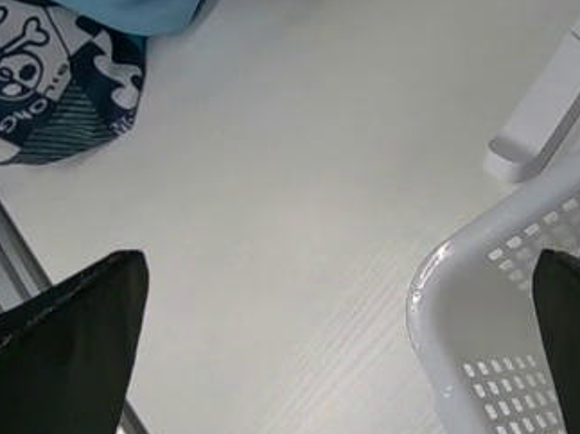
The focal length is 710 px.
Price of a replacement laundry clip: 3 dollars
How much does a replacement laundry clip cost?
3 dollars

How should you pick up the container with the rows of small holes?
Grip it gently by its rim and lift it slowly so it stays level.

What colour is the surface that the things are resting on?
Off-white

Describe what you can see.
Looking down past my dark gripper fingers, I see a pale surface with a perforated plastic basket, a light-coloured strip-like object and some fabric, part of it printed with a skull and crossbones.

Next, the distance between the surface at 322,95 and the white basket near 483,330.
23.7 centimeters

